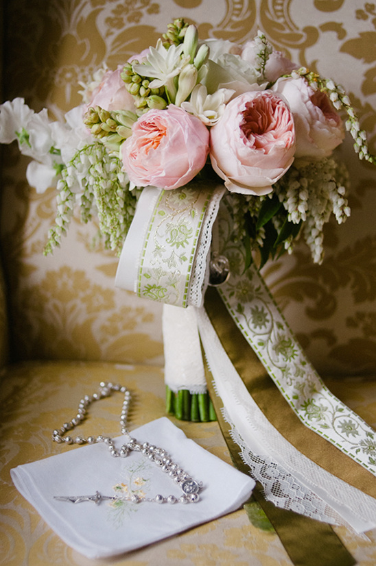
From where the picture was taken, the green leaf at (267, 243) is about sixty-two centimetres away.
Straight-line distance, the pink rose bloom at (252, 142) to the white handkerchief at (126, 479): thirty centimetres.
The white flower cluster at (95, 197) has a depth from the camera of fifty-seven centimetres.
